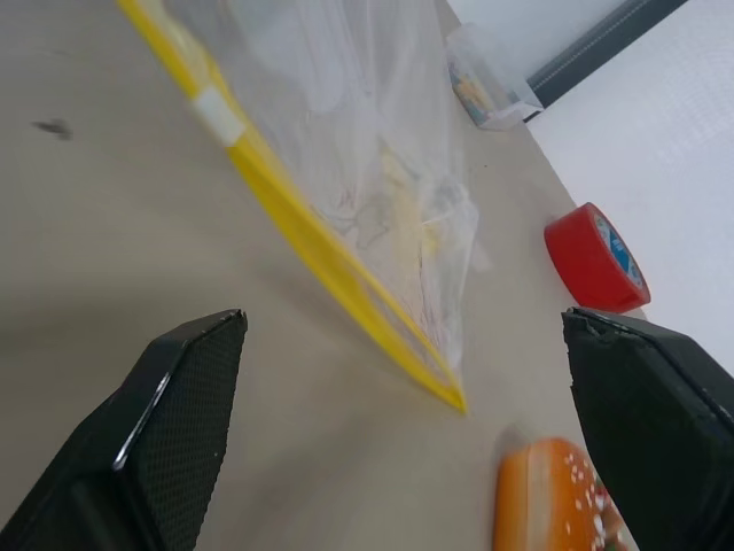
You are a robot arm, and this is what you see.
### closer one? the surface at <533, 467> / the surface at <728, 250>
The surface at <533, 467>.

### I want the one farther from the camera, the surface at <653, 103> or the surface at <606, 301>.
The surface at <653, 103>.

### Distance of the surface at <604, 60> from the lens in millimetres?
~744 millimeters.

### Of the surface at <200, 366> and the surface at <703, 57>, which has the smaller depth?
The surface at <200, 366>.

